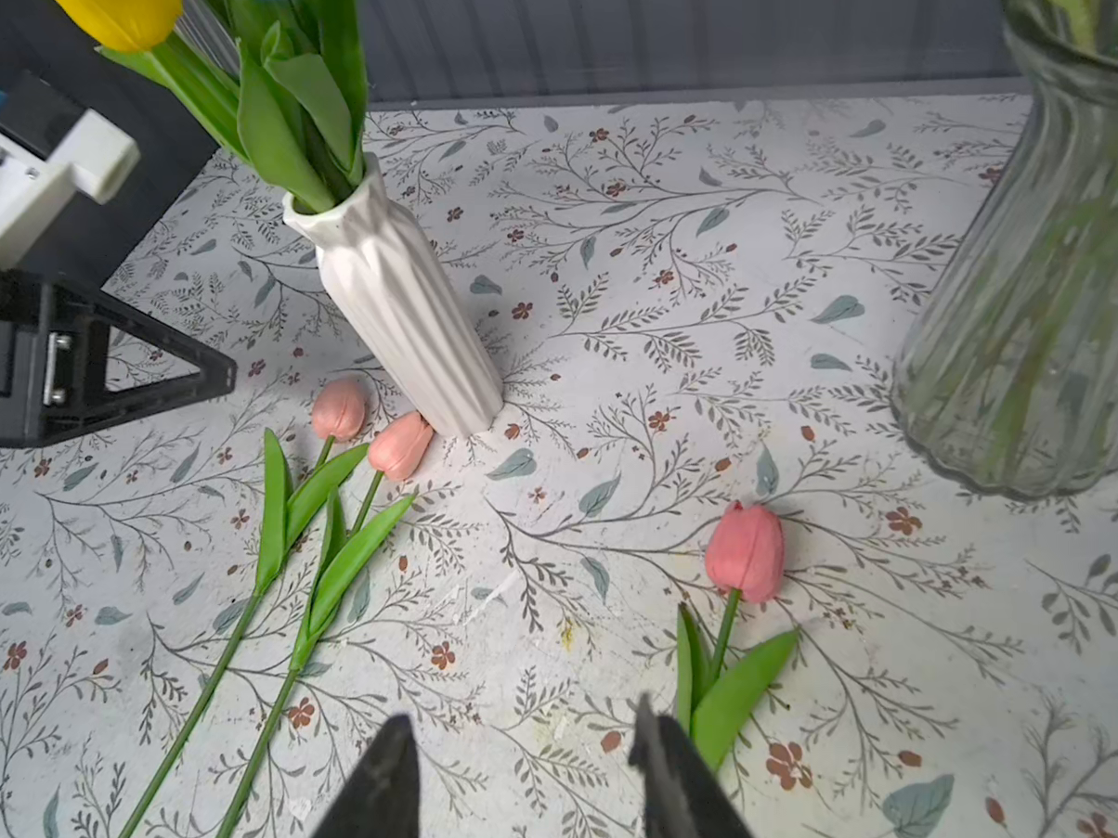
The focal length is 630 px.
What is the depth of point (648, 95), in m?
0.576
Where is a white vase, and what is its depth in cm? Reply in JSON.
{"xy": [387, 283], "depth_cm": 32.1}
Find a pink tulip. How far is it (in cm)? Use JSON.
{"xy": [746, 554], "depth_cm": 29.8}
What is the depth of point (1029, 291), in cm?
22.7
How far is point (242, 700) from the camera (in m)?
0.373
